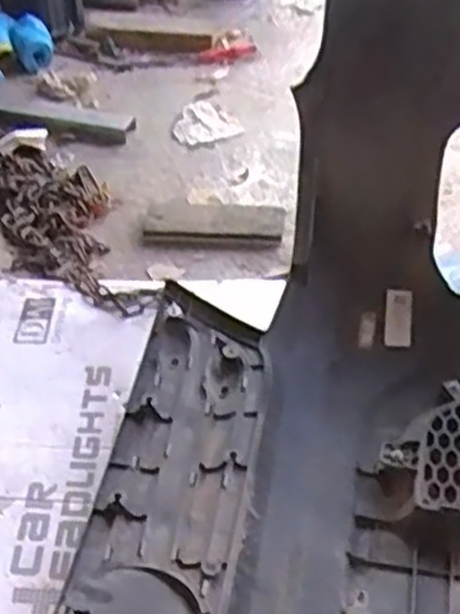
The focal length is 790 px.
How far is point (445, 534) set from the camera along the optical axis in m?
0.83

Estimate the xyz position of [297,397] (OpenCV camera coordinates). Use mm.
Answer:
(77, 106, 925)

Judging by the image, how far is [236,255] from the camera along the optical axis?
1.20m

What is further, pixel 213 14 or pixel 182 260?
pixel 213 14

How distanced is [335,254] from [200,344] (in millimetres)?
216

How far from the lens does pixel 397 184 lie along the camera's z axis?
1067 millimetres

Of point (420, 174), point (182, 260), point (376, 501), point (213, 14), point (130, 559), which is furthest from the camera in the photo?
point (213, 14)

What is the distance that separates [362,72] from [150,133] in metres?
0.49

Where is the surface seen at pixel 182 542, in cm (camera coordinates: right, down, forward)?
(-4.6, 23.3, 76.0)

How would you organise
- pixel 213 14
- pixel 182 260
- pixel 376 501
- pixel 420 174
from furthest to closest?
pixel 213 14
pixel 182 260
pixel 420 174
pixel 376 501

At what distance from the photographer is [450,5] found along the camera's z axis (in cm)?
104.2

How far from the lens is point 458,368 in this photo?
1.00 metres

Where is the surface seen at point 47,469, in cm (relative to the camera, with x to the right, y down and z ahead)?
(-21.4, 19.0, 89.7)

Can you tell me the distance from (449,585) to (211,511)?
0.817 feet

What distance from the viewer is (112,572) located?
742 mm

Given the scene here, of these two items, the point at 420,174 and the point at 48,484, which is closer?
the point at 48,484

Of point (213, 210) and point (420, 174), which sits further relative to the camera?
point (213, 210)

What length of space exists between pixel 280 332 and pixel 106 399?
23.1 cm

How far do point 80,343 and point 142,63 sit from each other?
2.589ft

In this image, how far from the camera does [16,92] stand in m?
1.55

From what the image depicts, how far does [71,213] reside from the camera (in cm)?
127.3

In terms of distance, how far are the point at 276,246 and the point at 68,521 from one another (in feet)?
1.81

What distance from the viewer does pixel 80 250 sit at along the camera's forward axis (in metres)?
1.23
